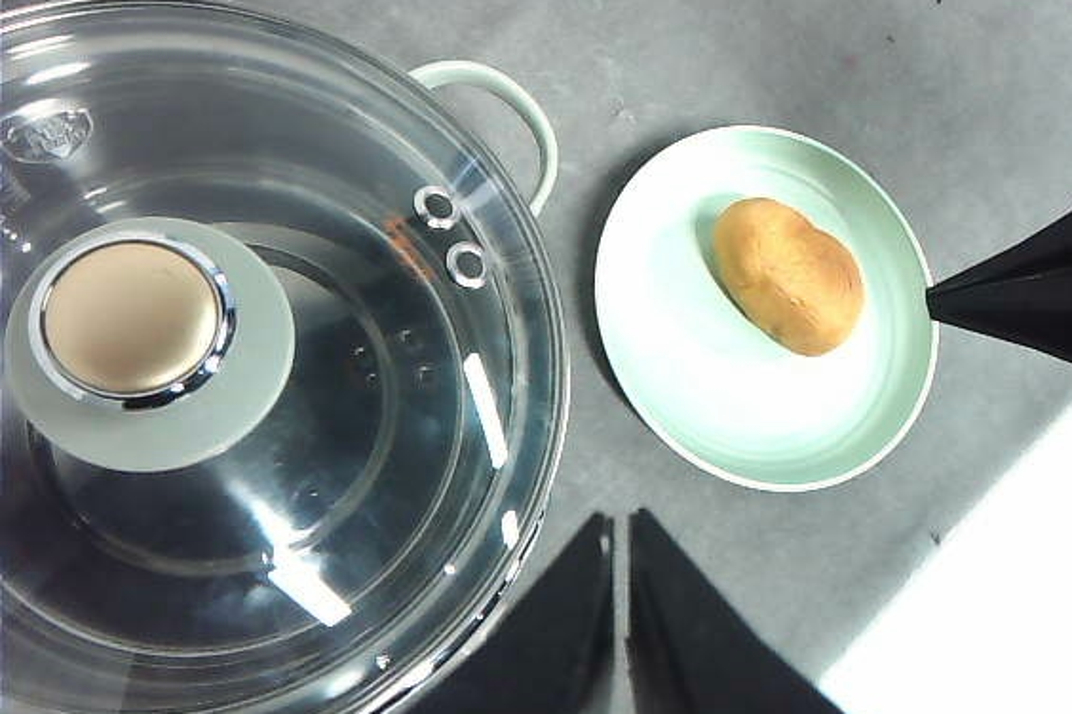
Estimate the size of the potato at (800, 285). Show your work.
Real size ≈ 9.2 cm
Opposite edges: (717, 223), (854, 325)
Apparent size = √((854 - 717)² + (325 - 223)²) = 171 px
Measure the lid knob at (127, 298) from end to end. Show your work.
Real size ≈ 3.9 cm
Opposite edges: (114, 244), (150, 392)
Apparent size = √((150 - 114)² + (392 - 244)²) = 152 px
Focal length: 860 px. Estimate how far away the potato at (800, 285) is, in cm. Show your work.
Depth = focal length · real size / apparent size = 860 · 9.2 / 171 = 46.3 cm
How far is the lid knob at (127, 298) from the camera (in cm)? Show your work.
Depth = focal length · real size / apparent size = 860 · 3.9 / 152 = 22.1 cm
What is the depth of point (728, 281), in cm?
47.3
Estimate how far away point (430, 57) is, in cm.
46.6
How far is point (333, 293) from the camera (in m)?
0.38
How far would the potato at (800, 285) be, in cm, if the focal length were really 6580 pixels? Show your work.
Depth = focal length · real size / apparent size = 6580 · 9.2 / 171 = 354.0 cm
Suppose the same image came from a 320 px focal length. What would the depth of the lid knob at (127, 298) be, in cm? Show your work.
Depth = focal length · real size / apparent size = 320 · 3.9 / 152 = 8.2 cm
